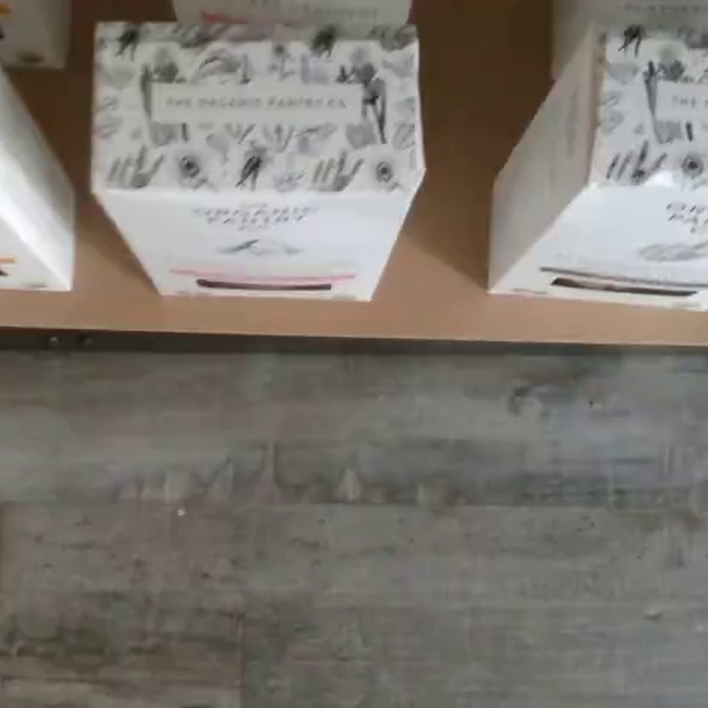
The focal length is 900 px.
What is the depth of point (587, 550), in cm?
55.3
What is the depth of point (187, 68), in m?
0.332
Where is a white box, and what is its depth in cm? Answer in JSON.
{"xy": [259, 157], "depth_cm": 32.9}
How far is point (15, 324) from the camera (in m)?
0.510
